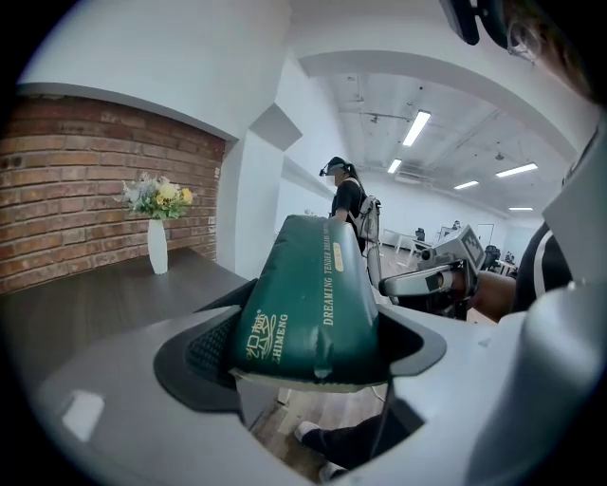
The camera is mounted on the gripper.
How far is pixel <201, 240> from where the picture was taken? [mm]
About 762 mm.

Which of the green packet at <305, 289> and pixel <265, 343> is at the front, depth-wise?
Pixel <265, 343>.

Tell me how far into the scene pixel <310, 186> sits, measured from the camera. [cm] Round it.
About 212 cm.

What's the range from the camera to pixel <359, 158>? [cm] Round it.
About 428 cm.

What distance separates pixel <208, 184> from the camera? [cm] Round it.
About 72 cm.

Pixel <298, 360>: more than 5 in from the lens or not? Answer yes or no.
No.

